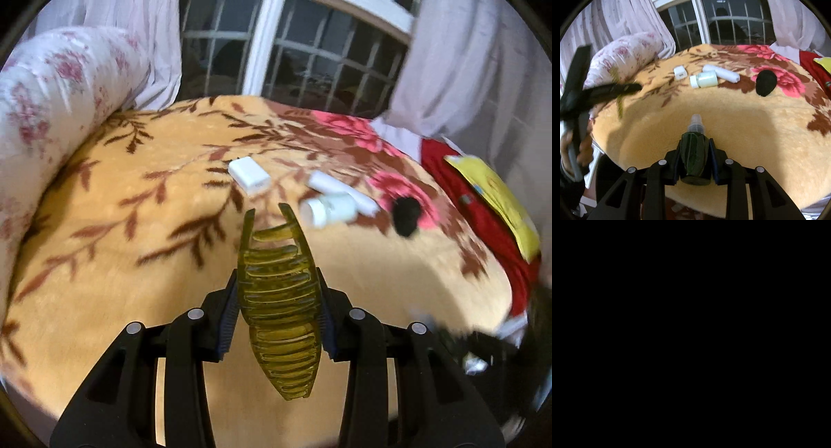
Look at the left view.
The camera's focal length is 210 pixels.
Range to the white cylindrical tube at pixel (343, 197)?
It's about 27 cm away.
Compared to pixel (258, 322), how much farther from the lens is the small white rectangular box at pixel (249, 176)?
Just about 19 cm.
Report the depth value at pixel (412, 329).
About 6 cm.
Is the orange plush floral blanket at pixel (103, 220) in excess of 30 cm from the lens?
no
